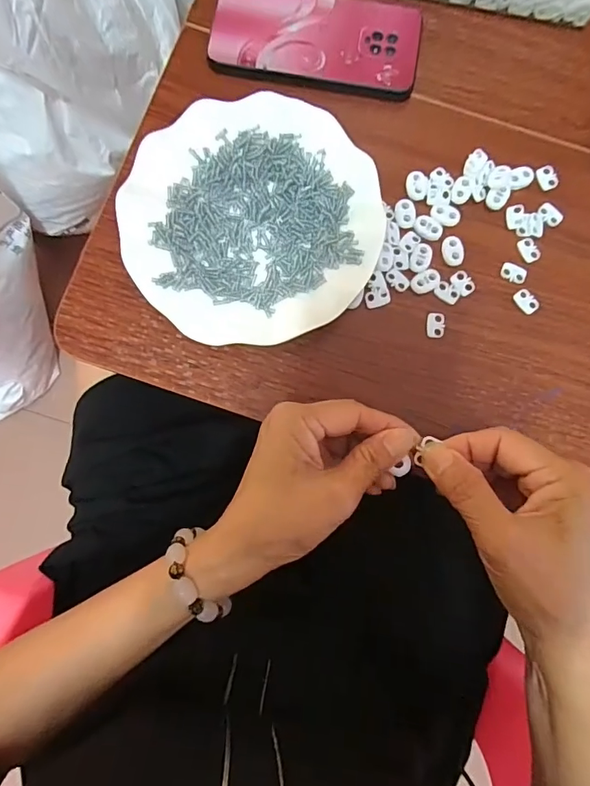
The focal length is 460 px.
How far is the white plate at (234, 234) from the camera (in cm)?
33.9
